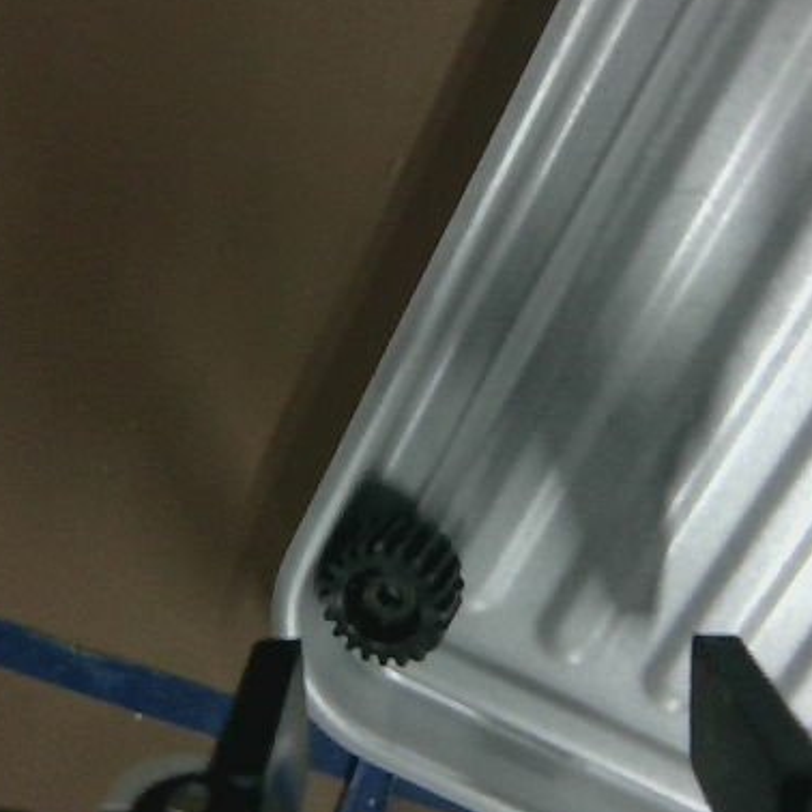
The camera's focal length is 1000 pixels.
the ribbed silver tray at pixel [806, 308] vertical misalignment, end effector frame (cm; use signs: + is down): -6.1
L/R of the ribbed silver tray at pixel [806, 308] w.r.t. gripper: right
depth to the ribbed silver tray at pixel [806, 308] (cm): 15.1
